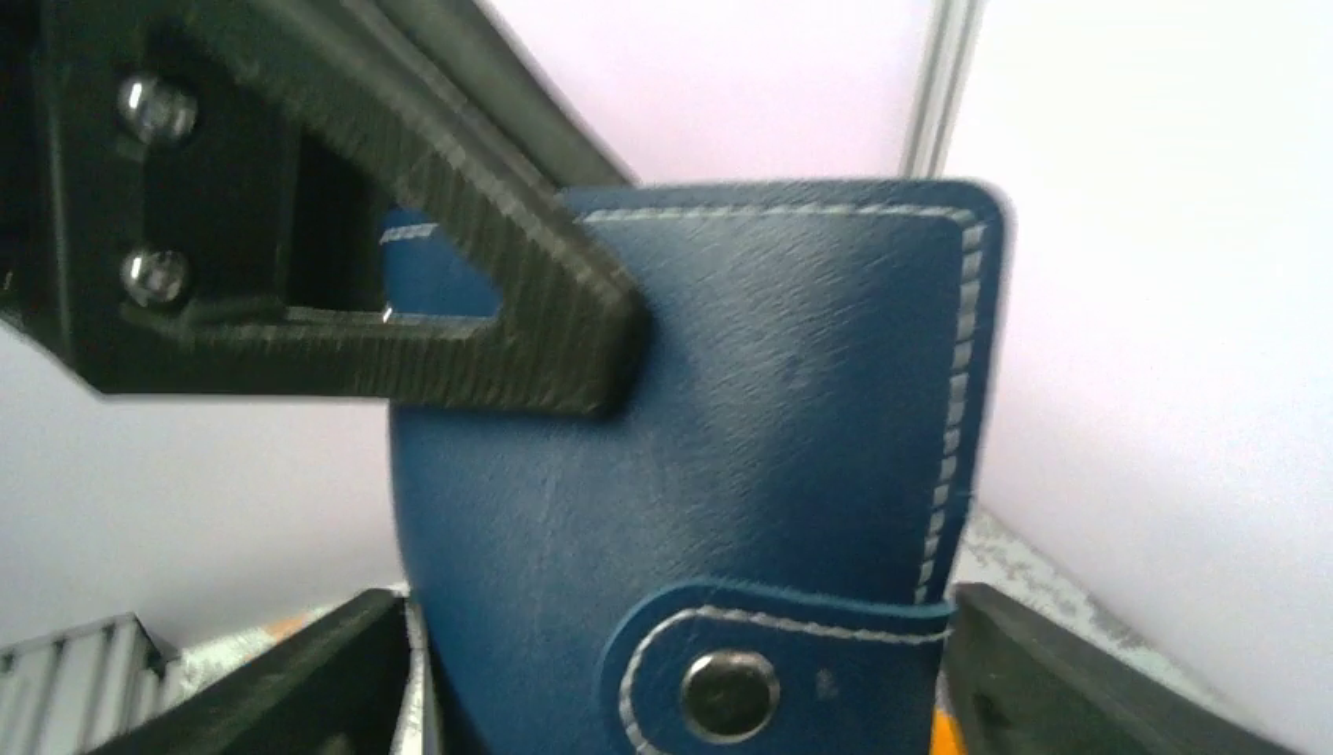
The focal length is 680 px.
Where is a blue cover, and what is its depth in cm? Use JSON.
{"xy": [761, 499], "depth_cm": 7.1}
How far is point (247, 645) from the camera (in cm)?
51.6
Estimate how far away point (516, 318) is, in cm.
7.5
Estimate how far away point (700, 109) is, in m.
0.530
